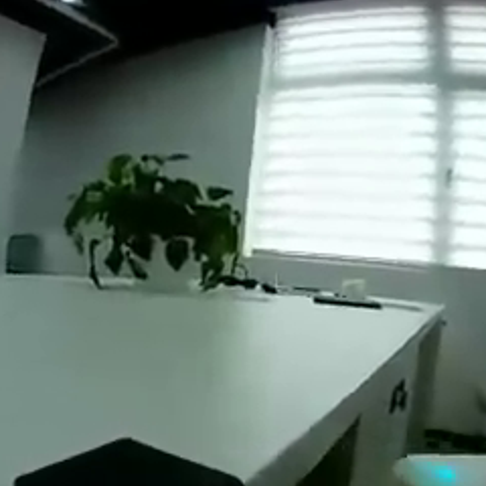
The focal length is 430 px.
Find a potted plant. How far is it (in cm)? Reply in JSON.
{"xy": [148, 221], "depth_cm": 91.0}
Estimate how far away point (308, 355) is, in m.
0.352
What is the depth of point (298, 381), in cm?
26.7
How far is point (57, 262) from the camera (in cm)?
344.5
